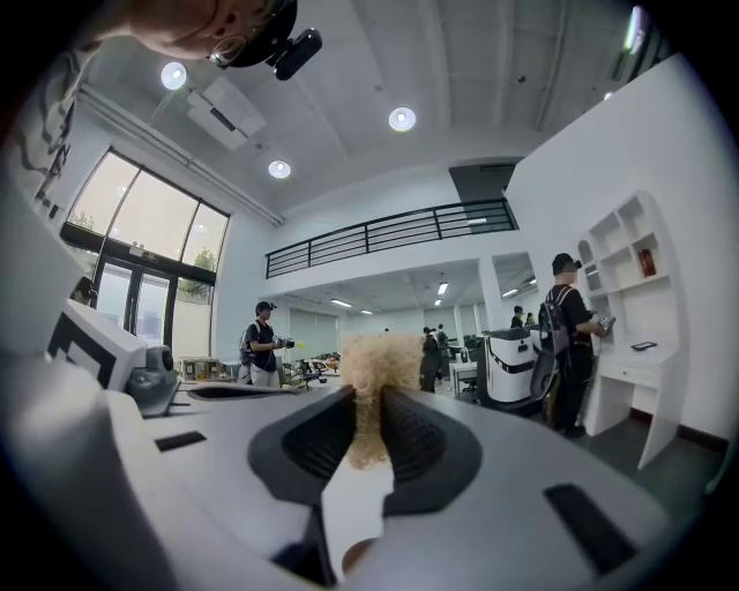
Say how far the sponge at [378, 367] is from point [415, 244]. 339 cm
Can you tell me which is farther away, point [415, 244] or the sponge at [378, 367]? point [415, 244]
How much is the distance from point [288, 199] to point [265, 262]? 197 cm
